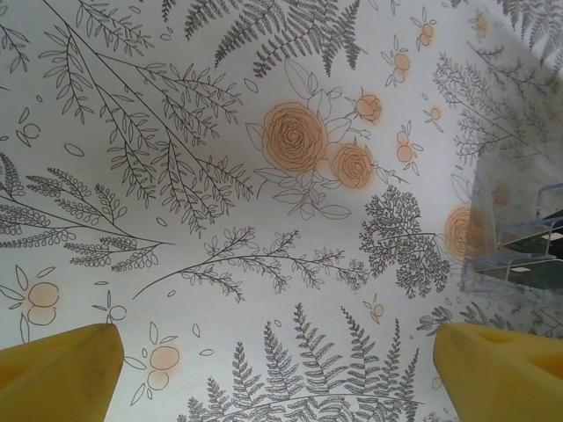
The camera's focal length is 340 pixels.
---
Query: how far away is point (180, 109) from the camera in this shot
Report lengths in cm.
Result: 16.5
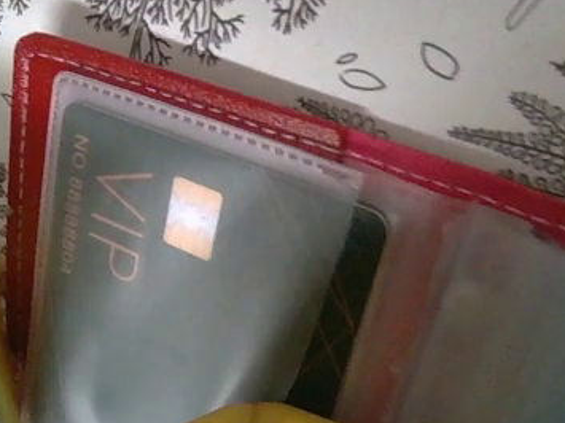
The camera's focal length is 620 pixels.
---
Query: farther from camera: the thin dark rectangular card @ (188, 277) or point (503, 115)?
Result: thin dark rectangular card @ (188, 277)
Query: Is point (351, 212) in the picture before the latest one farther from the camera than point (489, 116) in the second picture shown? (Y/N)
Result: Y
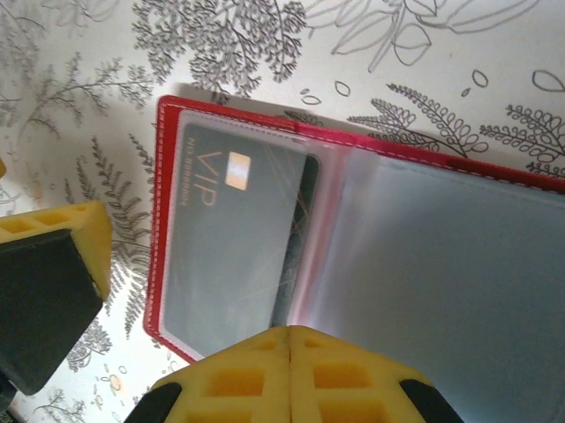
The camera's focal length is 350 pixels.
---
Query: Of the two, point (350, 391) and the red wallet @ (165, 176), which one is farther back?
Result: red wallet @ (165, 176)
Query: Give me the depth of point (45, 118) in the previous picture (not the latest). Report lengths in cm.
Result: 10.5
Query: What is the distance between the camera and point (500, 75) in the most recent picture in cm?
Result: 7.8
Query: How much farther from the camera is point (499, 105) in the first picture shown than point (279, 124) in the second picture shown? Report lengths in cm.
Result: 18.5
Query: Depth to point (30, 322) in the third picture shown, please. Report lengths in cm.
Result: 10.9
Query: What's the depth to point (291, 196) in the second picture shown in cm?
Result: 8.4
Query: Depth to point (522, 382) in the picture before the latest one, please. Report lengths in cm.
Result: 7.6
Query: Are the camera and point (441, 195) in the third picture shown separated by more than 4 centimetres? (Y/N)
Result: Y
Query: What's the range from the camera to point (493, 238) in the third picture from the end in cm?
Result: 26.0
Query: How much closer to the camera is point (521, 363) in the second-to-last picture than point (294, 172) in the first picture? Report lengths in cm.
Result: 11.5
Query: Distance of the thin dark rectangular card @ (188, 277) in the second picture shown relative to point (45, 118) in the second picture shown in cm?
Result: 3.8
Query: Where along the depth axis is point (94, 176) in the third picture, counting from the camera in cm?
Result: 17.0
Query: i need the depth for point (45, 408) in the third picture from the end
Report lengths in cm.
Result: 6.6
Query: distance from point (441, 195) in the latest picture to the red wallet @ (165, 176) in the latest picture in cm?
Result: 10.3
